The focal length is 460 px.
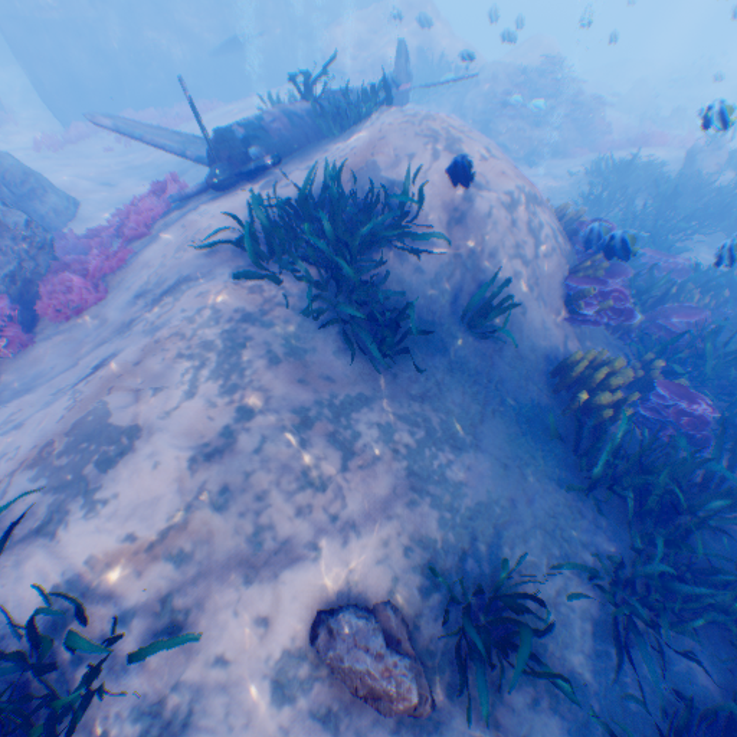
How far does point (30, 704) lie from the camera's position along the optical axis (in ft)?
12.5

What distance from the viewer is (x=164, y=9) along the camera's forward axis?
24.6 m

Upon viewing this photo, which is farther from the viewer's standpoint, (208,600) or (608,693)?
(608,693)

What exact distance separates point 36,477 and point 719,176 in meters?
22.1

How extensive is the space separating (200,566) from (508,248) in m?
6.56

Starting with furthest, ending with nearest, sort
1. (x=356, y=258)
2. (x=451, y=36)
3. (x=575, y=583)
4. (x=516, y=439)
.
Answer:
(x=451, y=36) > (x=356, y=258) > (x=516, y=439) > (x=575, y=583)

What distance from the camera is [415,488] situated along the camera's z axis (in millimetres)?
5404

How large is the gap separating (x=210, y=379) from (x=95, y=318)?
377cm

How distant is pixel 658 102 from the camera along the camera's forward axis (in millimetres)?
38287

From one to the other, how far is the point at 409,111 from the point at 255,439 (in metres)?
7.19

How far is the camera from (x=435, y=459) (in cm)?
578

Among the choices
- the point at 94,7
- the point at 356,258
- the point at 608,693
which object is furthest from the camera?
the point at 94,7

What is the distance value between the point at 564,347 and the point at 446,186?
3344mm

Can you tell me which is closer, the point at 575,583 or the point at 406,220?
the point at 575,583

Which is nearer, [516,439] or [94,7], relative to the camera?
[516,439]

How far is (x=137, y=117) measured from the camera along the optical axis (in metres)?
23.1

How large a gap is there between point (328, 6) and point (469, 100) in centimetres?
1339

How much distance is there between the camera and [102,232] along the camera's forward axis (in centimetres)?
1112

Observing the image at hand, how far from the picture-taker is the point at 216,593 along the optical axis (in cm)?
419

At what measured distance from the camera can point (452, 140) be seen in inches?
331

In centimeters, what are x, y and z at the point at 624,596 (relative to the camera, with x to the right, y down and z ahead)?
(304, 273, 535)

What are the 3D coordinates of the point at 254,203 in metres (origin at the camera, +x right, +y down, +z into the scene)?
(-1.61, -2.28, 6.61)

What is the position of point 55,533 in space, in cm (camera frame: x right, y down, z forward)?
(-313, 166, 445)
